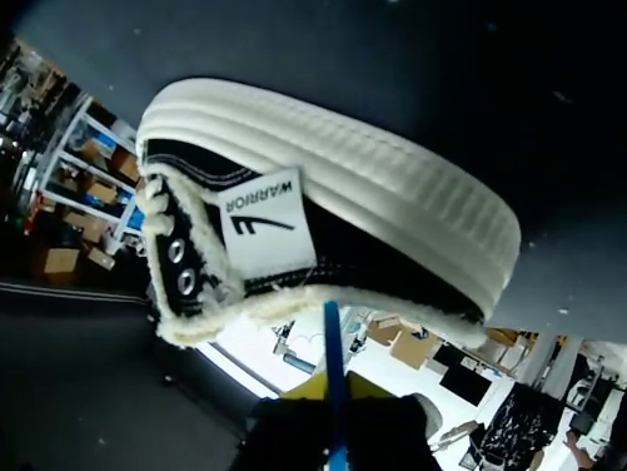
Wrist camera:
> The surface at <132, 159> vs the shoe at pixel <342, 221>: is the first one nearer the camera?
no
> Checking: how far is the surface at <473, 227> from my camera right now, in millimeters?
72mm
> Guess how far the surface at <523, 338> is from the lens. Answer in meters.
2.150m
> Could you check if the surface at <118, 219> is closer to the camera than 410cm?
yes
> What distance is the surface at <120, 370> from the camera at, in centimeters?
263.6cm
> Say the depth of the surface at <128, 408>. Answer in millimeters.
2170mm
